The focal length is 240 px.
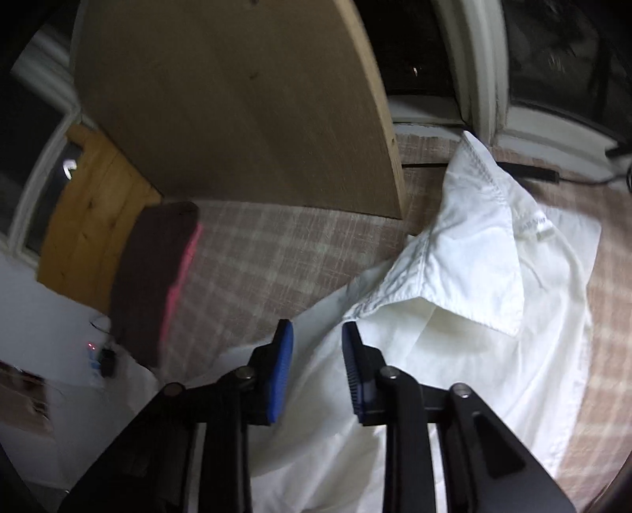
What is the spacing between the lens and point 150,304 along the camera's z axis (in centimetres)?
31.4

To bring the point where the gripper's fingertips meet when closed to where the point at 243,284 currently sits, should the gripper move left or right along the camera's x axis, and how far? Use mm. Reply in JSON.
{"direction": "left", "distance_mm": 84}

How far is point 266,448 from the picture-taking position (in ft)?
0.51

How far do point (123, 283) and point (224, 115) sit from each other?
361 mm

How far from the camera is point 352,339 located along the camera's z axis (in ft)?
0.34

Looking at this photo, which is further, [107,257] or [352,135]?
[107,257]

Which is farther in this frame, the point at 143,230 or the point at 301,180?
the point at 143,230

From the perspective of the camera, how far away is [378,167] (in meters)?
0.17

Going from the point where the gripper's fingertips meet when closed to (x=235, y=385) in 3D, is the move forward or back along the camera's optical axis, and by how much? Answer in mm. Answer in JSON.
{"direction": "back", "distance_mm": 58}

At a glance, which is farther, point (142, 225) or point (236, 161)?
point (142, 225)

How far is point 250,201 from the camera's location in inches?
12.28

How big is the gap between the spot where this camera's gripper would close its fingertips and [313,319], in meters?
0.06

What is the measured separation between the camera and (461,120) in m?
0.19

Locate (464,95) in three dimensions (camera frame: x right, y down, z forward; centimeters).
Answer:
(13.9, -15.7, 15.3)

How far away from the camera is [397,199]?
19.0cm

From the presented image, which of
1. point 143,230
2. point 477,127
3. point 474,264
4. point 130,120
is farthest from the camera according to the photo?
point 143,230

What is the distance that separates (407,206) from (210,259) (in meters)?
0.26

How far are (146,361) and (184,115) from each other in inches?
13.93

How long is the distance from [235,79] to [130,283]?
1.216 ft

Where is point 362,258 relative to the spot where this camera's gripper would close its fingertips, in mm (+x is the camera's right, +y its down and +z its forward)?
(41, -42, 87)

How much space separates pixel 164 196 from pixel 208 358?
1.324 ft

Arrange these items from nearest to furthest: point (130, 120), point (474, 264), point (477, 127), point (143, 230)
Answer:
point (474, 264)
point (477, 127)
point (130, 120)
point (143, 230)

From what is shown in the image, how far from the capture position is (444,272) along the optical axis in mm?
122

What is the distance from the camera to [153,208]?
1.180 ft

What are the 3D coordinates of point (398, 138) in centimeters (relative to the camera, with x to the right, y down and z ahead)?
(9.5, -14.5, 24.0)

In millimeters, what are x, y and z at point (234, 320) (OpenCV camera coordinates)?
(-93, 64, 261)

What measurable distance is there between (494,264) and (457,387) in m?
0.09
